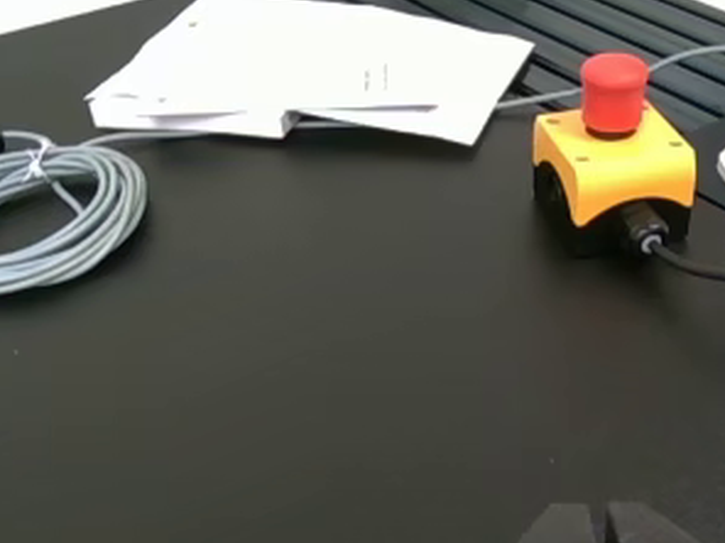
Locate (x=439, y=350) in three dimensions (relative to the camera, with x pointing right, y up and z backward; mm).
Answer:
(40, -41, -485)

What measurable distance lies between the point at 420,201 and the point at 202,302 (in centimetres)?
15.1

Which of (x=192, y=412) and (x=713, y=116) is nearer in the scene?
(x=192, y=412)

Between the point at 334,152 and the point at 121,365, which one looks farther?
the point at 334,152

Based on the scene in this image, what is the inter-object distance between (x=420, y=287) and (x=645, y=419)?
15.4 centimetres

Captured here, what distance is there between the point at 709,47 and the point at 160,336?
50.6cm

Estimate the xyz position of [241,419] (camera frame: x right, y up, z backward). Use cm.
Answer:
(-5.6, -7.0, -45.7)

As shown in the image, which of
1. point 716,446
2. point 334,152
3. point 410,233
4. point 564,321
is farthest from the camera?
point 334,152

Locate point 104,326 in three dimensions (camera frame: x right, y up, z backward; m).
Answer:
(-0.134, -0.030, -0.528)

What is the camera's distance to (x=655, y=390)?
445 millimetres

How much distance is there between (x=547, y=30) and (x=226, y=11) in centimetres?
26.6

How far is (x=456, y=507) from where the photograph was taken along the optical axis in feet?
1.306

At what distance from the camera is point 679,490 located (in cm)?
39.1

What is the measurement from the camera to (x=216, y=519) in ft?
1.340

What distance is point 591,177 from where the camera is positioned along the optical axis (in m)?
0.518

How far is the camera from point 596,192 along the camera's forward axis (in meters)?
0.519

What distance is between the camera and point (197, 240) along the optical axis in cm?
59.0

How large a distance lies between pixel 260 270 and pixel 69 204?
0.470ft

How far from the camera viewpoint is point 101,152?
650 millimetres

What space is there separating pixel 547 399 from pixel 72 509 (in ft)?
0.711

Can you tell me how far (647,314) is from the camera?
1.616 feet

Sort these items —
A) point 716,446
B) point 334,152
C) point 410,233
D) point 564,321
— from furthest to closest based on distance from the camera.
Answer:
1. point 334,152
2. point 410,233
3. point 564,321
4. point 716,446

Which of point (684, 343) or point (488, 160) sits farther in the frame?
point (488, 160)
